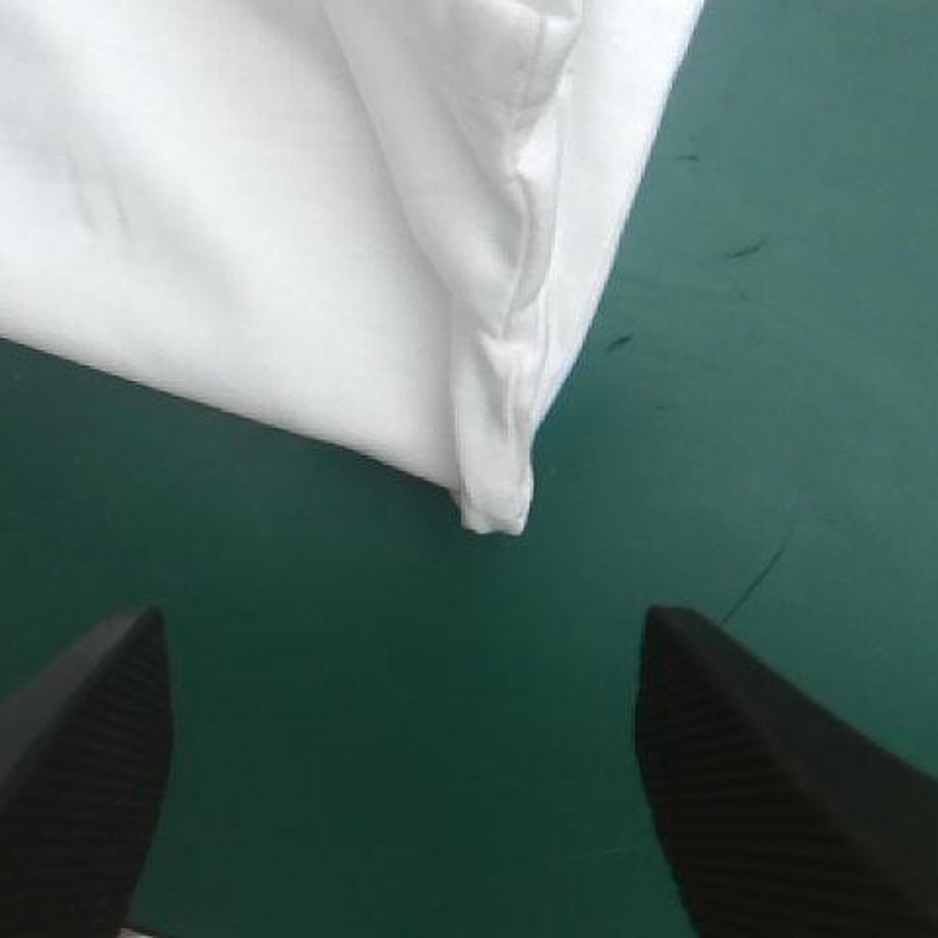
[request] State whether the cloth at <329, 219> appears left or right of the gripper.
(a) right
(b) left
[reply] b
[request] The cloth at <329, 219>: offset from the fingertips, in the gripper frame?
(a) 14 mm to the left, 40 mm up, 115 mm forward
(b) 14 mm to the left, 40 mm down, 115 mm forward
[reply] a
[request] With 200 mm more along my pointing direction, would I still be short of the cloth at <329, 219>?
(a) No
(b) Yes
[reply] a
